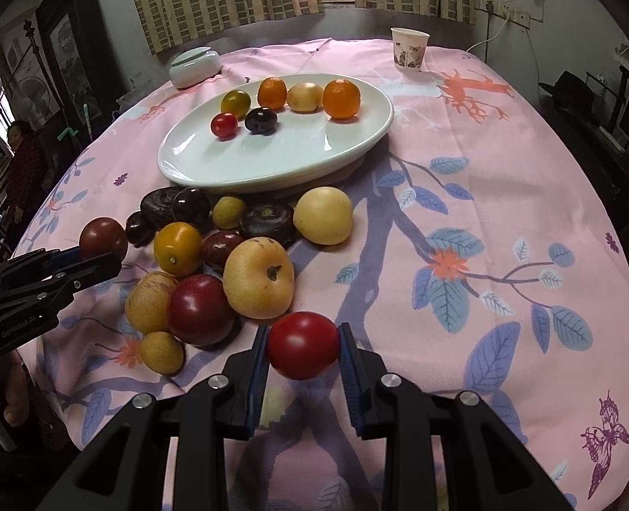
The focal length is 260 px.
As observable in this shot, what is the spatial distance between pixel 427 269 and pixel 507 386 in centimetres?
8.9

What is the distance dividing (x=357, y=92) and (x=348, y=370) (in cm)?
26.1

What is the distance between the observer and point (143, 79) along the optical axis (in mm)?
1101

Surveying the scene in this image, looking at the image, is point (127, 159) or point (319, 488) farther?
point (127, 159)

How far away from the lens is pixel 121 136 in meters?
0.391

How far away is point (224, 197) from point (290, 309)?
9.7 centimetres

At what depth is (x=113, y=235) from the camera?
0.473ft

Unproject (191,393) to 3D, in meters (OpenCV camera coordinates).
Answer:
(-0.038, 0.043, 0.067)

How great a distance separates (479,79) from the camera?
32.8cm

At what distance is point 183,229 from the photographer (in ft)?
0.519

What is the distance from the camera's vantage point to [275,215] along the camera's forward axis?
17.4 centimetres

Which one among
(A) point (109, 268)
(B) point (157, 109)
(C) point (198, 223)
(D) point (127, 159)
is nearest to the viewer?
(A) point (109, 268)

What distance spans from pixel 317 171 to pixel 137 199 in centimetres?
21.1

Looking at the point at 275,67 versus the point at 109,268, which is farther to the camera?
the point at 275,67

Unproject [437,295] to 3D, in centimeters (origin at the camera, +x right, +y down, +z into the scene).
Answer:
(7.3, 2.3, 14.4)

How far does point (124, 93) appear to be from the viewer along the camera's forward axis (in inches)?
44.79

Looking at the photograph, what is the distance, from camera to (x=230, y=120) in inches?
10.08

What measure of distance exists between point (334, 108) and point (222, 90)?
30.5 centimetres

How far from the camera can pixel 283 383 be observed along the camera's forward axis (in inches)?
5.06

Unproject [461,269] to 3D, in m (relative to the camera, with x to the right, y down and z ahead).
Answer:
(0.094, 0.008, 0.150)

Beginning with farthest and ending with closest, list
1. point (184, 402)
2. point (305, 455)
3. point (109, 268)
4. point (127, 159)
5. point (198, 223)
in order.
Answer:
point (127, 159) > point (198, 223) > point (109, 268) > point (305, 455) > point (184, 402)

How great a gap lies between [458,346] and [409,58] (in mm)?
482

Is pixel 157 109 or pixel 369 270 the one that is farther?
pixel 157 109
